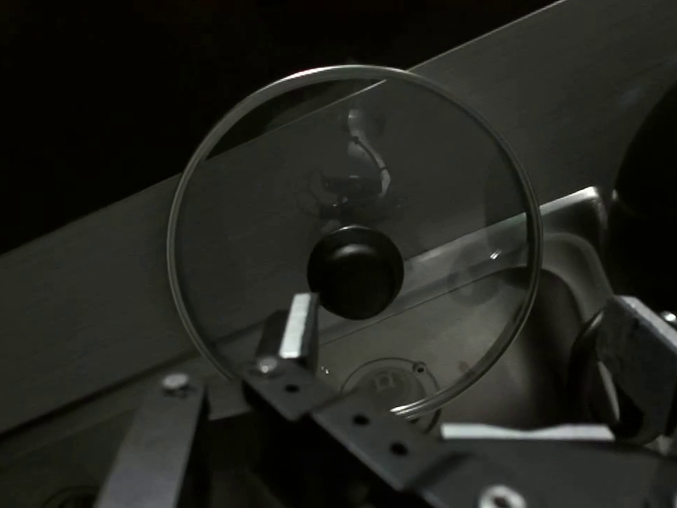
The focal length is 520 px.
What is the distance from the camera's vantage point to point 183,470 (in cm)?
8.6

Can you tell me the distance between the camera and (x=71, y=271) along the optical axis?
0.374 metres

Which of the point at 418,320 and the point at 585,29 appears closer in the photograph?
the point at 585,29

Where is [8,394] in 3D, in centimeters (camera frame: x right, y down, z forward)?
(-24.8, 10.6, 40.0)

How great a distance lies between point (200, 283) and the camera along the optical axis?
373 millimetres

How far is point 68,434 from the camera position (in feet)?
1.347

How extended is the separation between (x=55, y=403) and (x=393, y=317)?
0.265 metres

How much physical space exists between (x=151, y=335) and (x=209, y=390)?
0.299 meters

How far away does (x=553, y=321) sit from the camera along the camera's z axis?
14.68 inches

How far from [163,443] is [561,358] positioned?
0.351 metres

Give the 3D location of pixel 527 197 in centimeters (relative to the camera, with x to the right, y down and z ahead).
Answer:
(12.8, -3.8, 34.5)

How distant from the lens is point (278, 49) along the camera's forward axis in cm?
33.3

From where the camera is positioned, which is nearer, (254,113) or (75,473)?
(254,113)

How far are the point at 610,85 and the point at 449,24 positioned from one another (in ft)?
0.364

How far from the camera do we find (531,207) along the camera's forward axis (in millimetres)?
346

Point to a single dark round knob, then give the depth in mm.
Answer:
(355, 274), 290 mm

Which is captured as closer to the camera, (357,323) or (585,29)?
(585,29)

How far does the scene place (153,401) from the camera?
104mm
